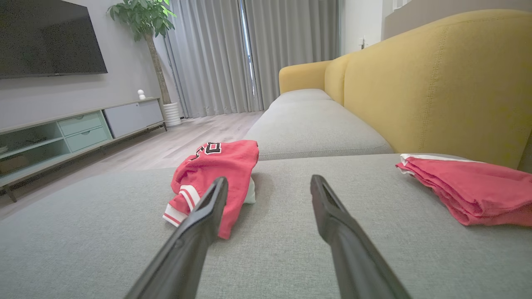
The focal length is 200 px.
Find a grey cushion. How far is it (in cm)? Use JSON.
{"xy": [304, 129], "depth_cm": 78.5}
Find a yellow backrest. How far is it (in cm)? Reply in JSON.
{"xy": [438, 82], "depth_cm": 50.3}
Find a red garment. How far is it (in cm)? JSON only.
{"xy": [483, 190], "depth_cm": 24.4}
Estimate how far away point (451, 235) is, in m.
0.232
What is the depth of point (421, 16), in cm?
101.3
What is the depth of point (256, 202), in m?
0.332
